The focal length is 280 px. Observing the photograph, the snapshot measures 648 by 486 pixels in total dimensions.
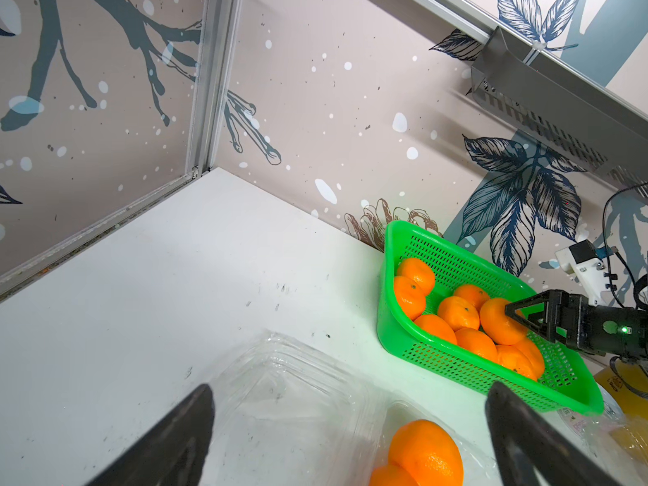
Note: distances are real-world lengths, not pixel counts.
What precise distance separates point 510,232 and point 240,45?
647mm

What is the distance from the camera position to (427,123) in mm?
512

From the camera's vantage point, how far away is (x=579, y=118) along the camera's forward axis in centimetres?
31.3

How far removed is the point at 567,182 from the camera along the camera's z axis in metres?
0.507

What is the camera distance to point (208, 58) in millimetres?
506

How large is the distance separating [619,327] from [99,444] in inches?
22.21

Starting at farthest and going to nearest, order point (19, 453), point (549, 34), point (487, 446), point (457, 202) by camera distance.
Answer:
point (457, 202)
point (549, 34)
point (487, 446)
point (19, 453)

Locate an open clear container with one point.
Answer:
[295,381]

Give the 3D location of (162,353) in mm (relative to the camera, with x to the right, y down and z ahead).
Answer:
(-172, 111, 319)

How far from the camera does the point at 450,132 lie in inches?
20.13

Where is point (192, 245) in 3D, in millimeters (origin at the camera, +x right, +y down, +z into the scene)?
(-195, 3, 437)

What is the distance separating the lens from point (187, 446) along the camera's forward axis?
0.086 m

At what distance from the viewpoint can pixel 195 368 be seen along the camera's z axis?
31.9cm

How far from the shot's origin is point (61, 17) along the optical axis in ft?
0.972

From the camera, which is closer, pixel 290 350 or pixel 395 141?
pixel 290 350

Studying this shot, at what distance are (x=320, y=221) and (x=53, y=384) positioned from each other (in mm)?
446

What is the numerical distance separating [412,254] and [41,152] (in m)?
0.564

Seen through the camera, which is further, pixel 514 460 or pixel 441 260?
pixel 441 260
